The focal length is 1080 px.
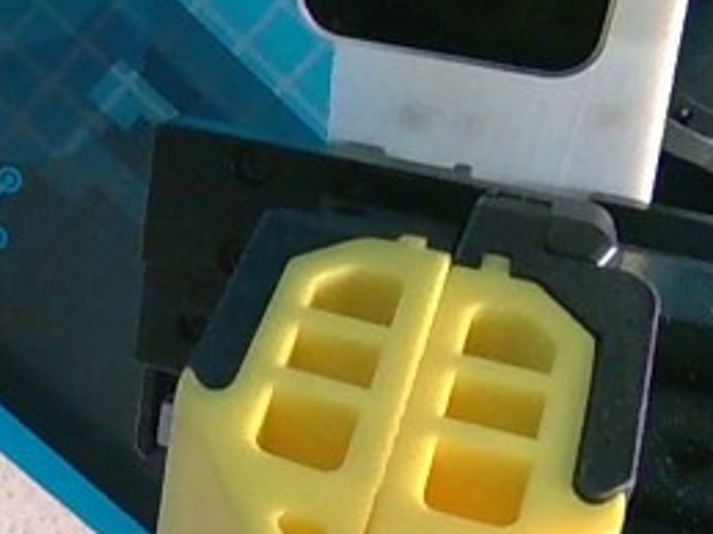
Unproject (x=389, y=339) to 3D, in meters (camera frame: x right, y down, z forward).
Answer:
(0.004, 0.009, 0.130)

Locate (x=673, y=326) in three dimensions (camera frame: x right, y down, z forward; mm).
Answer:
(47, 9, 171)

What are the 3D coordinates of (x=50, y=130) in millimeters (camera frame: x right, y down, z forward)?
(-203, -91, 699)

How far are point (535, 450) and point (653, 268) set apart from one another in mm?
59

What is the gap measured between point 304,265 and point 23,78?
23.68 inches

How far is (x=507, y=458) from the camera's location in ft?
0.387

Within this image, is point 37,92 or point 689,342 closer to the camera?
point 689,342

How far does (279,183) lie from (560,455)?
66 mm

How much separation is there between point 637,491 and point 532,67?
6.6 cm

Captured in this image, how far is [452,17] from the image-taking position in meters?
0.154

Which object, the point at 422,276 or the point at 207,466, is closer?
the point at 207,466

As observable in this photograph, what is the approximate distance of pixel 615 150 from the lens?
0.168 meters

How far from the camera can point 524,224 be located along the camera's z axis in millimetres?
152

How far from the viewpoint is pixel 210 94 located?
0.693 m

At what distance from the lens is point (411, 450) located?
0.117m

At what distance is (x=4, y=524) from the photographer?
2.121ft

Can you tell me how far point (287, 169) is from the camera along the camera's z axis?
165 millimetres

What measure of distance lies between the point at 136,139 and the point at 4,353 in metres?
0.188

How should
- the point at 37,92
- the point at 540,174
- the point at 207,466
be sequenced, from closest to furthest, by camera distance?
the point at 207,466
the point at 540,174
the point at 37,92

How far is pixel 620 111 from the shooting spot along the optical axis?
0.165m

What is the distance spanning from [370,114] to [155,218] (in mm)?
38

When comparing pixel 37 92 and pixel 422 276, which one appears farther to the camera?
pixel 37 92

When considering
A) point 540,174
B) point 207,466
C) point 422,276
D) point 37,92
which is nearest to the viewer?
point 207,466
